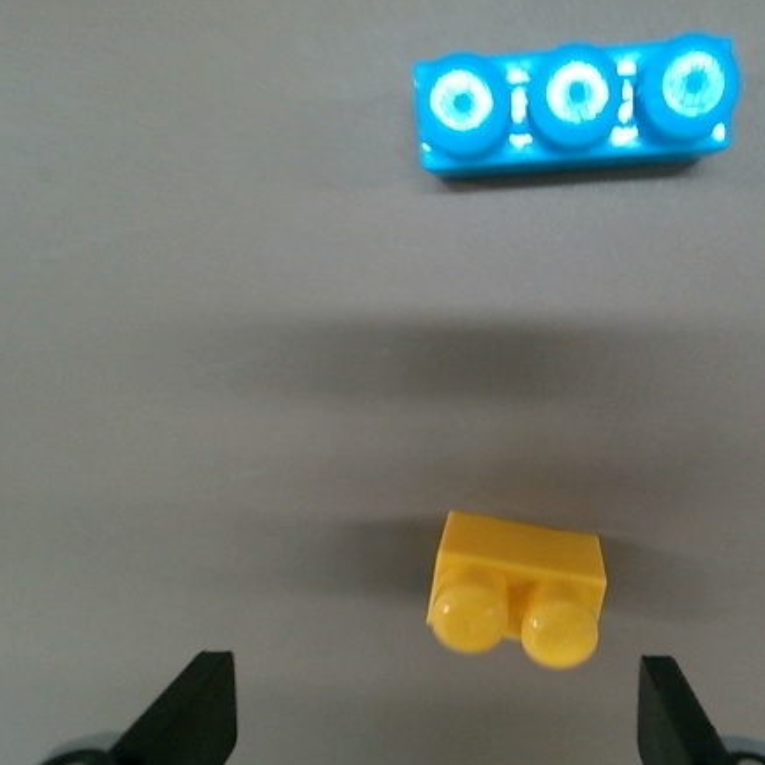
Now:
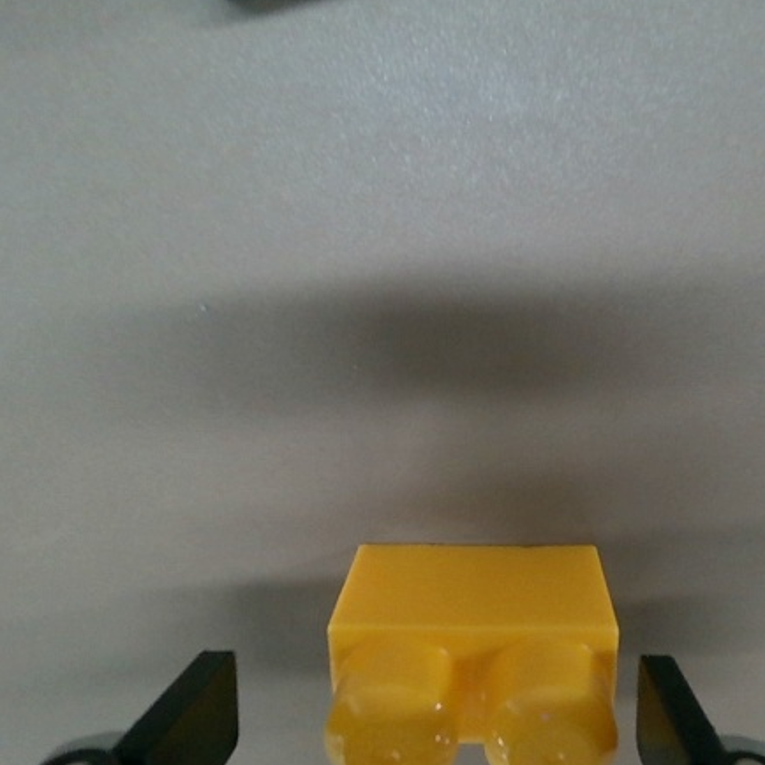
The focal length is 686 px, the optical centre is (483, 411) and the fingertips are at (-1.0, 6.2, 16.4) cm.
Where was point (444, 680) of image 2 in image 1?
[502, 593]
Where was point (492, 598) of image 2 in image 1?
[533, 554]
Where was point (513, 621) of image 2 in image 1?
[545, 568]
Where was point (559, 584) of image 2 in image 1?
[573, 552]
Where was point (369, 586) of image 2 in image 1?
[459, 535]
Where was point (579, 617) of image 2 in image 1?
[583, 572]
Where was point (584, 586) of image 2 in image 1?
[588, 556]
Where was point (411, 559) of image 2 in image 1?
[483, 524]
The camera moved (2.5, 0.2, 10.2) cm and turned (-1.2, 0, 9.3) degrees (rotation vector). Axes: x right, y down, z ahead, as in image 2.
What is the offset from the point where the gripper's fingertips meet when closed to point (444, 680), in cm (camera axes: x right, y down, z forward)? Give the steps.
In image 1: (502, 593)
Lens distortion: small
Without the rotation = (502, 593) rotated by (1.2, 0, -9.3) degrees = (530, 572)
Disparity in y = 572 - 680 = -108 px
Pixels from centre = 572 - 411 = 161 px
Depth = (focal length * move down - pixels from centre * move ahead) / disparity = (686 * 0.2 - 161 * 10.2) / (-108) = (137.2 - 1642.2) / (-108) = -1505 / (-108) = 13.9 cm
Right of the camera = (x - centre x) * depth / focal length = (444 - 483) * 13.9 / 686 = -0.8 cm
Down from the camera = (y - centre y) * depth / focal length = (680 - 411) * 13.9 / 686 = 5.5 cm
From the fingertips = (right, down, depth) - fingertips = (-0.8, 5.5, 13.9) - (-1.0, 6.2, 16.4) = (0.2, -0.7, -2.5) cm
If I closed now, would that point be between the fingertips? yes
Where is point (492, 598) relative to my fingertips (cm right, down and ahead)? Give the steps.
In image 1: (533, 554)
Lens distortion: small
Without the rotation = (533, 554) rotated by (1.2, 0, -9.3) degrees = (554, 529)
Disparity in y = 529 - 598 = -69 px
Pixels from centre = 529 - 411 = 118 px
Depth = (focal length * move down - pixels from centre * move ahead) / disparity = (686 * 0.2 - 118 * 10.2) / (-69) = (137.2 - 1203.6) / (-69) = -1066.4 / (-69) = 15.5 cm
Right of the camera = (x - centre x) * depth / focal length = (492 - 483) * 15.5 / 686 = 0.2 cm
Down from the camera = (y - centre y) * depth / focal length = (598 - 411) * 15.5 / 686 = 4.2 cm
From the fingertips = (right, down, depth) - fingertips = (0.2, 4.2, 15.5) - (-1.0, 6.2, 16.4) = (1.2, -2.0, -0.9) cm
If I closed now, would that point be between the fingertips? no
